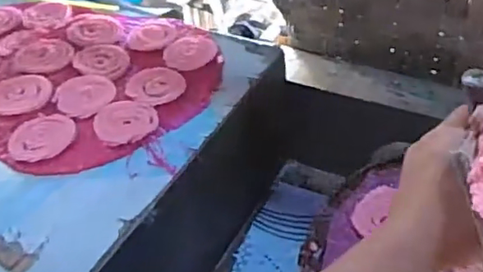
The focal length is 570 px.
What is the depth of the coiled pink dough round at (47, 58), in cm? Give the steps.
Opposite edges: (12, 56), (73, 56)
Actual size: about 9.4 cm
Size in the image = 73 - 12 = 61 px
Distance = focal length * actual size / size in the image = 570 * 9.4 / 61 = 87.8 cm
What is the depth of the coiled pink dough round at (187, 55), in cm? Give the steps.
Opposite edges: (164, 61), (216, 43)
Actual size: about 8.5 cm
Size in the image = sqrt((216 - 164)^2 + (61 - 43)^2) = 55 px
Distance = focal length * actual size / size in the image = 570 * 8.5 / 55 = 88.1 cm
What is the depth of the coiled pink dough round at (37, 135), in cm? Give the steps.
Opposite edges: (6, 150), (76, 126)
Actual size: about 9.4 cm
Size in the image = sqrt((76 - 6)^2 + (150 - 126)^2) = 74 px
Distance = focal length * actual size / size in the image = 570 * 9.4 / 74 = 72.4 cm
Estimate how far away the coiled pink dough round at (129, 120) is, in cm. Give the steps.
Opposite edges: (92, 123), (159, 123)
Actual size: about 8.7 cm
Size in the image = 159 - 92 = 67 px
Distance = focal length * actual size / size in the image = 570 * 8.7 / 67 = 74.0 cm
